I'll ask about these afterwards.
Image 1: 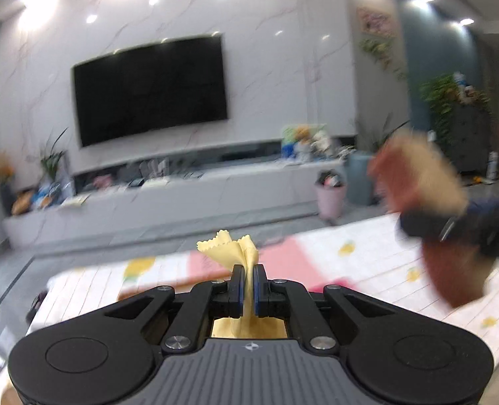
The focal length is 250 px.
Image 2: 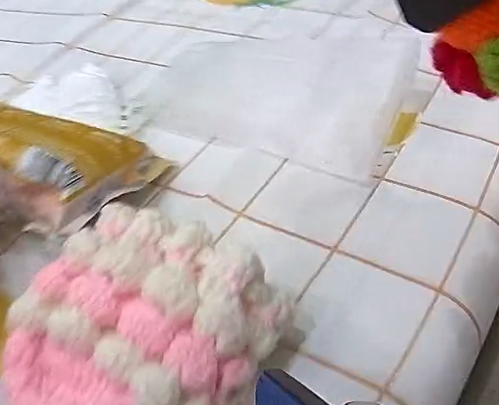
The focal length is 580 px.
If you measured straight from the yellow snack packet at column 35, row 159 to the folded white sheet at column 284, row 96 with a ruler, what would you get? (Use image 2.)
0.5 feet
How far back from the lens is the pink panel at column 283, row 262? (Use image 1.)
1.8 feet
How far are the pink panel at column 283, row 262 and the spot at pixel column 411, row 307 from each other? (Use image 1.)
1.0 feet
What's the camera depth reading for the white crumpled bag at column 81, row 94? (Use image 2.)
1.2 feet
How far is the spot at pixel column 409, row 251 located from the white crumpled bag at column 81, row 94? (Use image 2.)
0.7 feet
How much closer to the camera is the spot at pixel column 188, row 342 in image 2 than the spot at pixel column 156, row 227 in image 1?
5.1 feet
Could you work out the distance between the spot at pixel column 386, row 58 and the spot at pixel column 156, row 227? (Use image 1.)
8.5 feet
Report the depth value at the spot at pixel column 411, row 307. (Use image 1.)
1.1 feet
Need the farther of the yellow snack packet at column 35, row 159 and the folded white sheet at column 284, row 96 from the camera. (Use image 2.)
the folded white sheet
